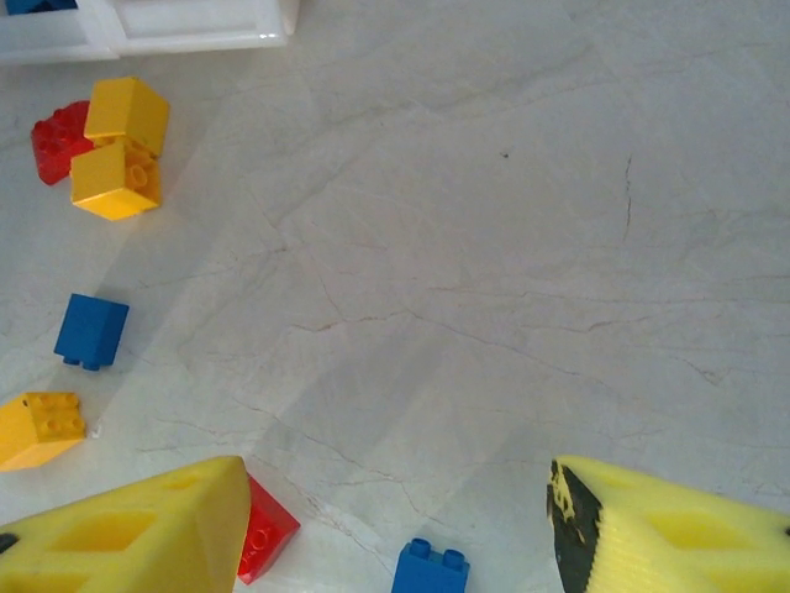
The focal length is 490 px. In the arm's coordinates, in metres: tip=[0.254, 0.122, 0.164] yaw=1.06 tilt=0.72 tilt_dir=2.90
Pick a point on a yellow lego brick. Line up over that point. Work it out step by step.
Yellow lego brick: pixel (42, 425)
Going straight down, the gripper lands at: (467, 440)
Error right in the image ≈ -0.234 m
Error up in the image ≈ 0.008 m
Image right, in the arm's axes = (cos(yaw), sin(yaw)) = (cos(1.06), sin(1.06)) = (0.489, 0.872)
Image up, in the arm's axes = (-sin(yaw), cos(yaw)) = (-0.872, 0.489)
Move = error right × image right + error up × image up = -0.234 × (0.489, 0.872) + 0.008 × (-0.872, 0.489) = (-0.121, -0.200) m
Goal = tip + move = (0.254, 0.122) + (-0.121, -0.200) = (0.133, -0.078) m
Distance to move = √((-0.121)² + (-0.200)²) = 0.234 m
Lined up before the move (within 0.02 m)? 0.234 ≥ 0.02, so no
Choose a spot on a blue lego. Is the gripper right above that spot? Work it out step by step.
Blue lego: pixel (91, 328)
Going straight down, the gripper lands at: (467, 440)
Error right in the image ≈ -0.218 m
Error up in the image ≈ 0.064 m
Image right, in the arm's axes = (cos(yaw), sin(yaw)) = (cos(1.06), sin(1.06)) = (0.489, 0.872)
Image up, in the arm's axes = (-sin(yaw), cos(yaw)) = (-0.872, 0.489)
Move = error right × image right + error up × image up = -0.218 × (0.489, 0.872) + 0.064 × (-0.872, 0.489) = (-0.162, -0.159) m
Goal = tip + move = (0.254, 0.122) + (-0.162, -0.159) = (0.092, -0.037) m
Distance to move = √((-0.162)² + (-0.159)²) = 0.227 m
Lined up (within 0.02 m)? 0.227 ≥ 0.02, so no
